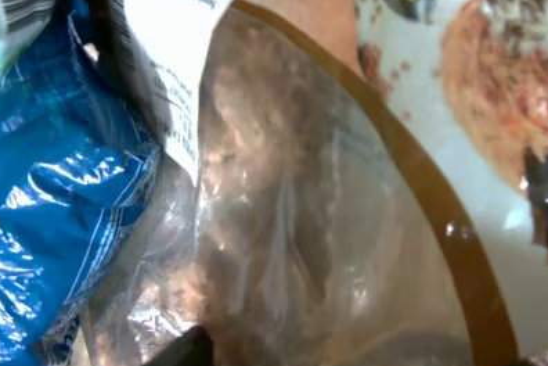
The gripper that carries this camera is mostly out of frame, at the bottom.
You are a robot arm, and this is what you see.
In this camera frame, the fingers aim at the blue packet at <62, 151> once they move up.
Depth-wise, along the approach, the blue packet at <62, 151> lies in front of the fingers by 1.5 cm.
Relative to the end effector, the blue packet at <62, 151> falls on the left.
